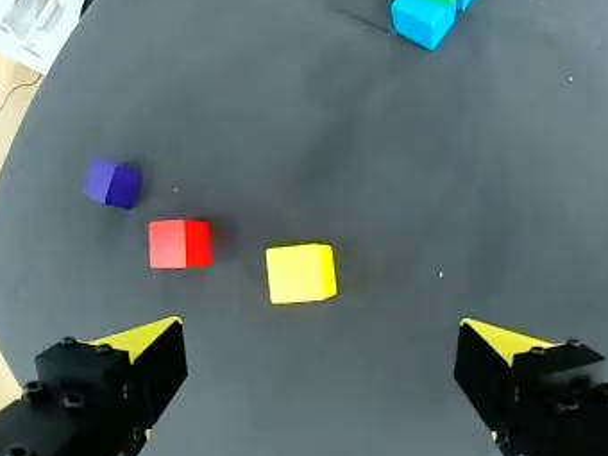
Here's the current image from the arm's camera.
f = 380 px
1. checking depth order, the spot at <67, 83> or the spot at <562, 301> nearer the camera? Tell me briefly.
The spot at <562, 301>, I think.
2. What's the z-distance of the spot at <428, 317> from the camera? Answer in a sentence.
It's about 204 mm away.
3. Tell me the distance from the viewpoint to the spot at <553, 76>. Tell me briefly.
Roughly 186 mm from the viewpoint.
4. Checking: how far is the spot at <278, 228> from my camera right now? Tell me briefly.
Depth: 235 mm.
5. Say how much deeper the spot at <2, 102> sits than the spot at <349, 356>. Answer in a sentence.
The spot at <2, 102> sits 1375 mm further back.
